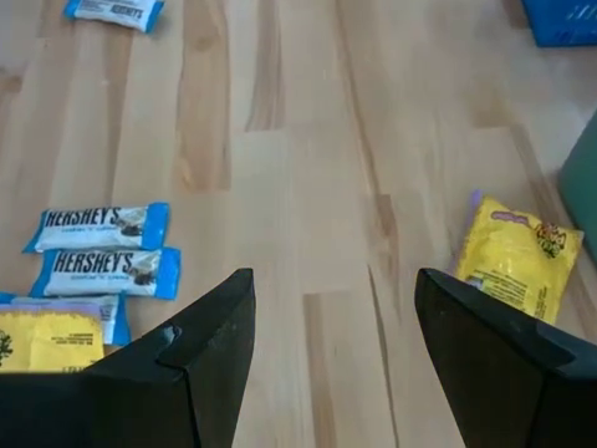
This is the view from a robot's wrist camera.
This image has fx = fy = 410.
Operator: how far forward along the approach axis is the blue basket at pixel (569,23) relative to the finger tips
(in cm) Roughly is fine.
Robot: around 24 centimeters
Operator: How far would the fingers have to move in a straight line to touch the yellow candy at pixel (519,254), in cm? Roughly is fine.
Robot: around 17 centimeters
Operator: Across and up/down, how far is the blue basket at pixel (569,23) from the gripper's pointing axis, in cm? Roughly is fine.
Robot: 18 centimeters to the right, 9 centimeters up
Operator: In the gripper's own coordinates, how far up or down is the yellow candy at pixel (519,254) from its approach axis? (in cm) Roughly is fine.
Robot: 5 centimeters down
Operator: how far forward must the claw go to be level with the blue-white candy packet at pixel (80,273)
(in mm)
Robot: around 133 millimeters
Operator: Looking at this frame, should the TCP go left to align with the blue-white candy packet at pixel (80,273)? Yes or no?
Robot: yes
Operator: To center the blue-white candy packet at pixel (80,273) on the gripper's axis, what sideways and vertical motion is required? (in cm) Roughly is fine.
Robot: 16 centimeters to the left, 6 centimeters down
